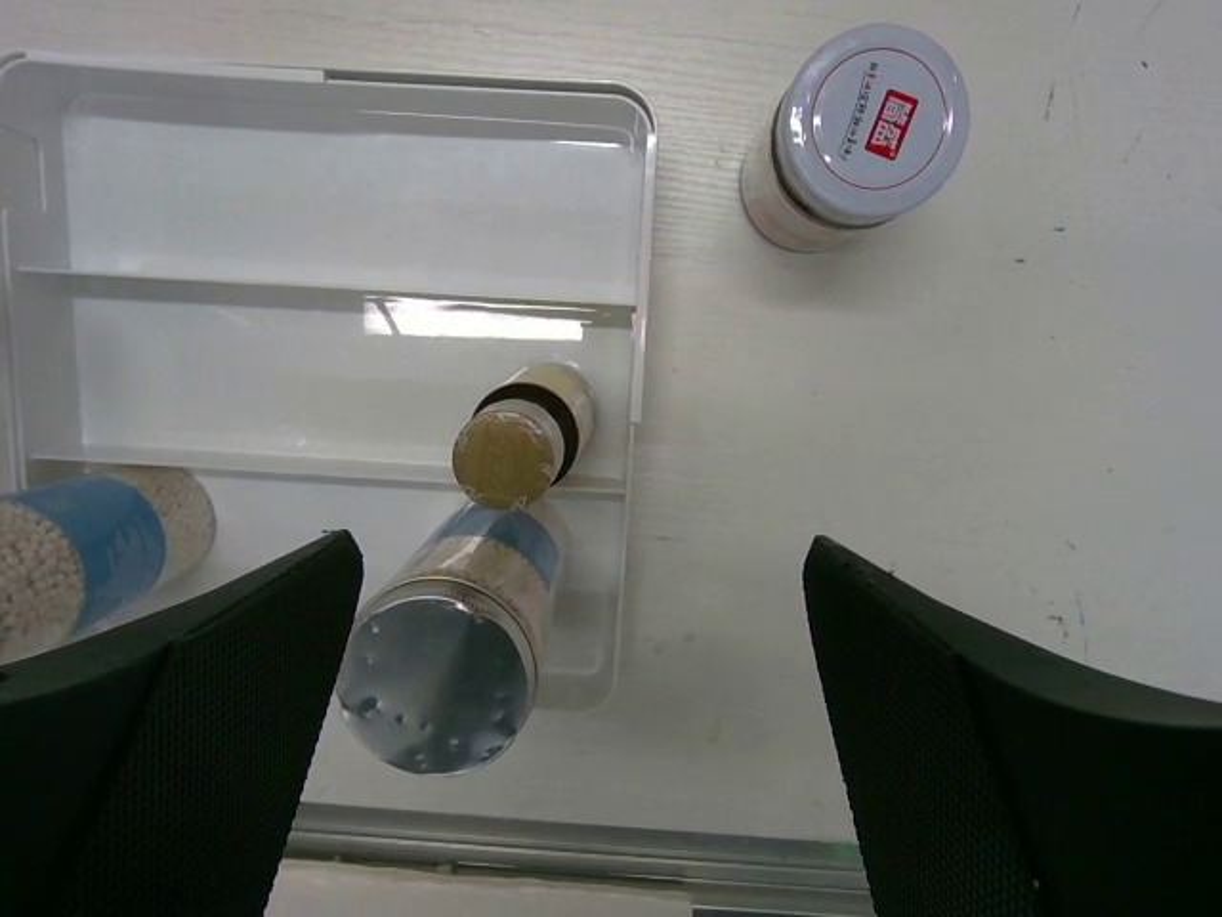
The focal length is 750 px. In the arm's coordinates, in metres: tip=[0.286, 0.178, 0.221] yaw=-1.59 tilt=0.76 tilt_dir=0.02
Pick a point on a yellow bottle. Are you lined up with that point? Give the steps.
Yellow bottle: at (512, 449)
Where the gripper would land if lowered vertically: (613, 448)
Error right in the picture ≈ -0.022 m
Error up in the picture ≈ 0.015 m
Picture right, in the arm's axes = (cos(yaw), sin(yaw)) = (cos(-1.59), sin(-1.59)) = (-0.019, -1.000)
Picture up, in the arm's axes = (-sin(yaw), cos(yaw)) = (1.000, -0.019)
Move = error right × picture right + error up × picture up = -0.022 × (-0.019, -1.000) + 0.015 × (1.000, -0.019) = (0.015, 0.022) m
Target = tip + move = (0.286, 0.178) + (0.015, 0.022) = (0.301, 0.200) m
Length of the move = √(0.015² + 0.022²) = 0.027 m
Lined up (within 0.02 m)? 0.027 ≥ 0.02, so no
